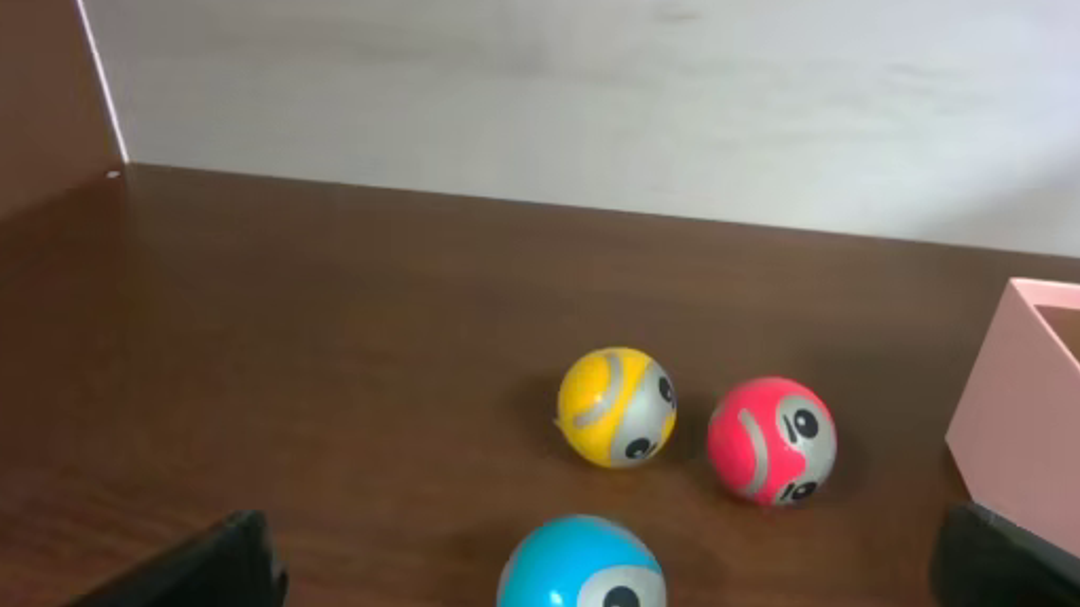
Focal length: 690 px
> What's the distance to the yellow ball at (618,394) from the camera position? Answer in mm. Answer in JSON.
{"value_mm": 321}
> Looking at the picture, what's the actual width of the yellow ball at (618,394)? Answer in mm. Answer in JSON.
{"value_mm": 56}
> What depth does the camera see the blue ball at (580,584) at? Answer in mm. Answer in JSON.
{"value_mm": 221}
